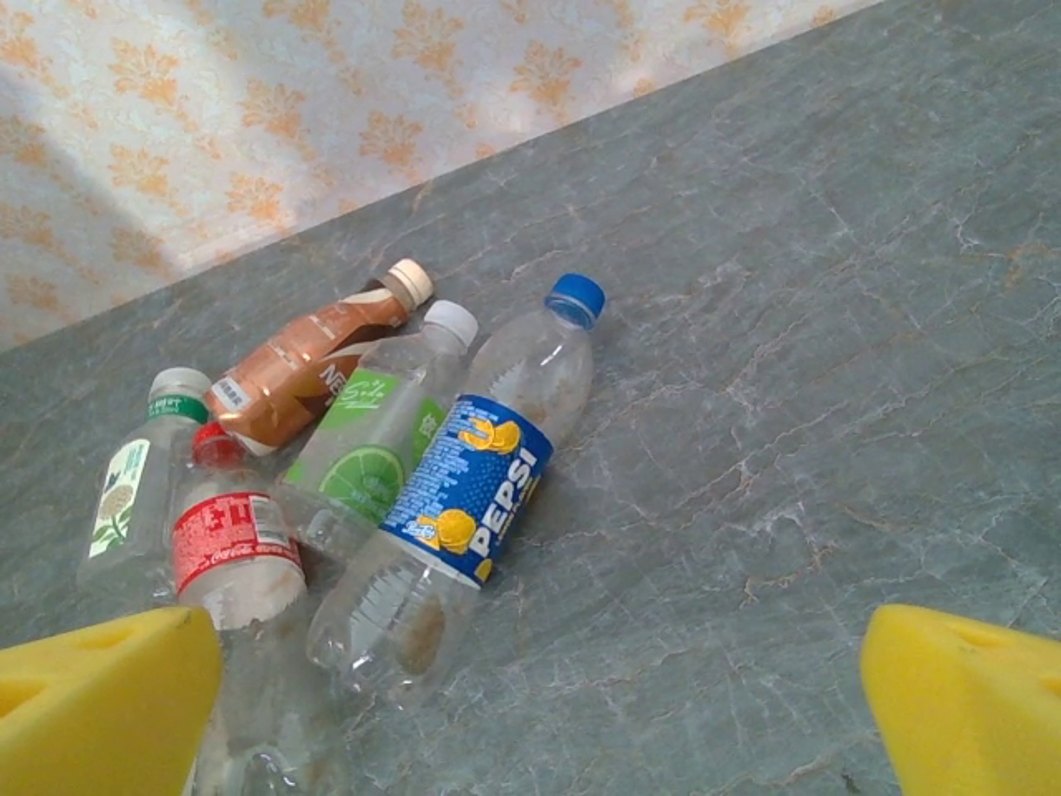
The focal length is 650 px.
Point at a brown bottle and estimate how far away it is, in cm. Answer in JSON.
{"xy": [282, 388], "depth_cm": 39.9}
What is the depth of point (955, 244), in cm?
33.3
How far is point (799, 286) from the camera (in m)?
0.355
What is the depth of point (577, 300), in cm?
35.8
